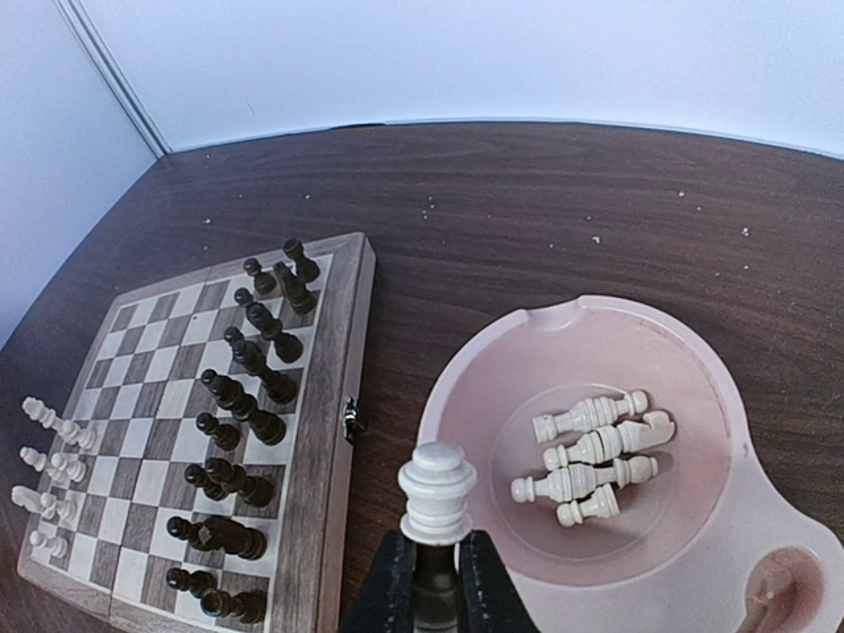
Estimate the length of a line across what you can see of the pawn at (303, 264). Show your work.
Real size ≈ 3.3 cm
Endpoints: (286, 241), (314, 280)
Size in the image = √((314 − 286)² + (280 − 241)²) = 48 px
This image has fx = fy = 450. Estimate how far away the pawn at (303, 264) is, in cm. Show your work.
Distance from the camera = focal length × real size ÷ size in the image = 450 × 3.3 ÷ 48 = 30.9 cm
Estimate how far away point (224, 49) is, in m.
0.51
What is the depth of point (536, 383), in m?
0.22
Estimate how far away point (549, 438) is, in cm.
20.3
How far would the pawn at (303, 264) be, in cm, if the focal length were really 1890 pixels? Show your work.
Distance from the camera = focal length × real size ÷ size in the image = 1890 × 3.3 ÷ 48 = 129.9 cm
